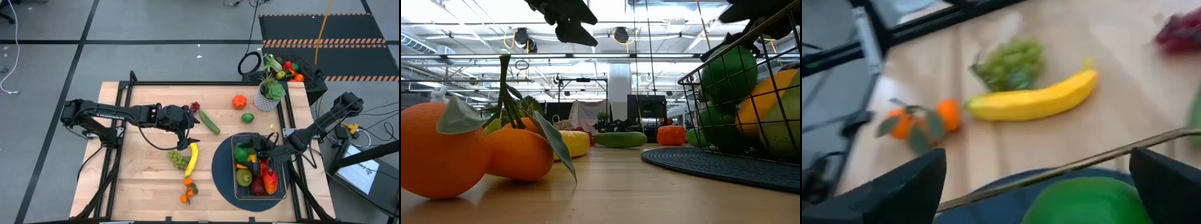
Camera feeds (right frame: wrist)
Query: need distance the green apple at pixel x=1089, y=219 to the surface at x=1072, y=123
Round it.
Result: ~24 centimetres
Query: Please report the distance between the lens and the surface at x=946, y=204. Round it.
Result: The surface at x=946, y=204 sits about 15 centimetres away.
Query: What's the distance to the green apple at pixel x=1089, y=219 from the camera position? Round it.
Result: 9 centimetres from the camera.
Query: Estimate how far from the lens the surface at x=1065, y=191 is. Round it.
Result: Roughly 10 centimetres from the viewpoint.
Query: Looking at this photo, is the surface at x=1072, y=123 farther from the camera than the surface at x=871, y=27?
Result: no
Query: whats closer to the camera the surface at x=1094, y=8 or the surface at x=1032, y=120
Result: The surface at x=1032, y=120 sits closer.
